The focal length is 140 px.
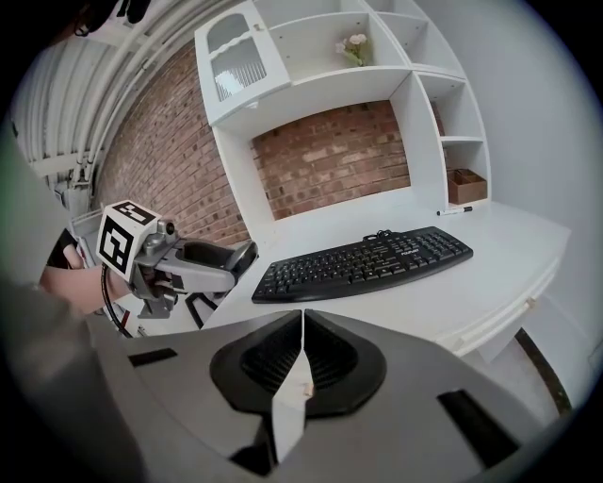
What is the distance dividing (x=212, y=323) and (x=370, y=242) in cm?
39.5

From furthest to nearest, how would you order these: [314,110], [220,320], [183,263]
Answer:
[314,110]
[220,320]
[183,263]

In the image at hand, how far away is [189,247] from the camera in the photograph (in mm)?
188

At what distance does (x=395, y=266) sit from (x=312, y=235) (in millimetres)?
362

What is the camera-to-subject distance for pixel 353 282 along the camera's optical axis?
229mm

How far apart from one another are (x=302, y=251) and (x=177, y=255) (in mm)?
339

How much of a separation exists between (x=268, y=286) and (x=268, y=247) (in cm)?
31.3

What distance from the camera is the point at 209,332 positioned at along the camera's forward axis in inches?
2.49

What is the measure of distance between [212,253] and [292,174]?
60.7cm

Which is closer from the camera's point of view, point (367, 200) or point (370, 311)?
point (370, 311)

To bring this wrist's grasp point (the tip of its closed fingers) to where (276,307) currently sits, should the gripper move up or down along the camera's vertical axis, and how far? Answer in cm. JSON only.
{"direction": "down", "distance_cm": 7.5}

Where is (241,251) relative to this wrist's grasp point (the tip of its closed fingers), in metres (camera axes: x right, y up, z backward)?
(-0.074, 0.036, -0.073)

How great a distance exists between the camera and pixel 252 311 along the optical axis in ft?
0.83

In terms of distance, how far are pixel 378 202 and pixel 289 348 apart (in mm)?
672

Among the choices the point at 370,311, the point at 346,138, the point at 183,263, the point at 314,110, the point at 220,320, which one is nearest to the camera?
the point at 183,263

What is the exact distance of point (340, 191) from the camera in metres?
0.69

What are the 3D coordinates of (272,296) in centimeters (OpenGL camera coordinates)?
(-5.8, -11.1, -25.9)

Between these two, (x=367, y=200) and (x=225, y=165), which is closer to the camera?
(x=225, y=165)

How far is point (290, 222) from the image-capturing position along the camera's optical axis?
0.71m

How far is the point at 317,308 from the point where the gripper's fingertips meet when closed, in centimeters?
13.6

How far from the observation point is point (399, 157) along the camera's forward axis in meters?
0.58

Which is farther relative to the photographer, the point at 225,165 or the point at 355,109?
the point at 355,109

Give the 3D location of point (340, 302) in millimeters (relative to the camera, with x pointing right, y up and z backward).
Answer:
(62, -106, -221)

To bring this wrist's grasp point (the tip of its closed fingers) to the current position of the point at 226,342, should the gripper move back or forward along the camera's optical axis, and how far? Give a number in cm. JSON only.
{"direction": "back", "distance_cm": 5.0}

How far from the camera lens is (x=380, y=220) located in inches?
18.89

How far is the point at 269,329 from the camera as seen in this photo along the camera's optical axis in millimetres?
74

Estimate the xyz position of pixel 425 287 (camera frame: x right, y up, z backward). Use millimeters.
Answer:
(196, -78, -180)
